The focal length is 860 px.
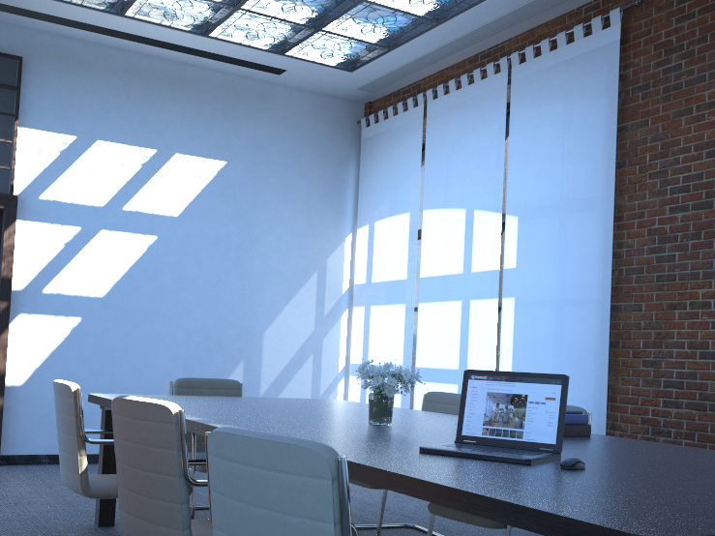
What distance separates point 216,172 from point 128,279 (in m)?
1.44

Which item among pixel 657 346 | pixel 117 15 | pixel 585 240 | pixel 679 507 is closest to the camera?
pixel 679 507

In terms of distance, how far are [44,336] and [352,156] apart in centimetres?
385

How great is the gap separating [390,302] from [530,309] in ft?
7.02

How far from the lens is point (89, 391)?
26.4 ft

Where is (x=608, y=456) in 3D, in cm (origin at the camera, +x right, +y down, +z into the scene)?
(89, 67, 300)

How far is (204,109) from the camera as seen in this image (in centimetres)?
884

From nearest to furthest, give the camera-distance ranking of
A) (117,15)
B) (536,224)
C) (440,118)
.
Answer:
(536,224) < (117,15) < (440,118)

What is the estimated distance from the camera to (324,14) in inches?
291

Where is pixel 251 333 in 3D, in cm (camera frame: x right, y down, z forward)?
(-111, 68, 892)

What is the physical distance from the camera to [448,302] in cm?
790

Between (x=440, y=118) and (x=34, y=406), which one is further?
(x=440, y=118)

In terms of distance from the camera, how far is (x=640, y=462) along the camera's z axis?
2.82 m

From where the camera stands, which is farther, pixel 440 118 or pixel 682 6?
pixel 440 118

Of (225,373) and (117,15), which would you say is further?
(225,373)

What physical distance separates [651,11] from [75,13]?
4.77 m

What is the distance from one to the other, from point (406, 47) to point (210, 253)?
9.20ft

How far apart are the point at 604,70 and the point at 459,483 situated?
16.7 feet

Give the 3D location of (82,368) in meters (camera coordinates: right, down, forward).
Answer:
(-2.59, 0.95, 8.04)

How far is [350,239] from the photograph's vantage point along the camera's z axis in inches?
378

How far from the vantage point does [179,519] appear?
3018 millimetres

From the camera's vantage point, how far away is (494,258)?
738 cm

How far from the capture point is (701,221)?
18.6 ft
